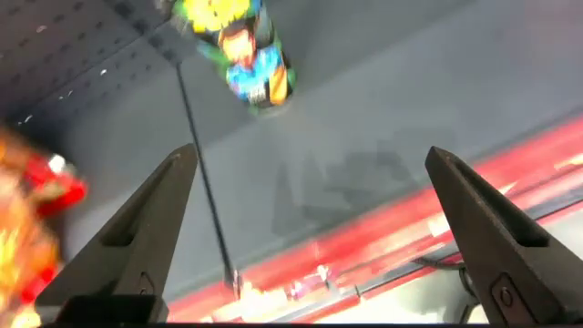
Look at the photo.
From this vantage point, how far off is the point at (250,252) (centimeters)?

~27.0 centimeters

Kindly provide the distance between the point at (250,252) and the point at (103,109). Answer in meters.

~0.330 meters

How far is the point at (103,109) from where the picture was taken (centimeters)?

~43.3 centimeters

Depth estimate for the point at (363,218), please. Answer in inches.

~9.8 inches

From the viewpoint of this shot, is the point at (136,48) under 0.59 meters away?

yep

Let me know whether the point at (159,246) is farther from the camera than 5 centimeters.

yep

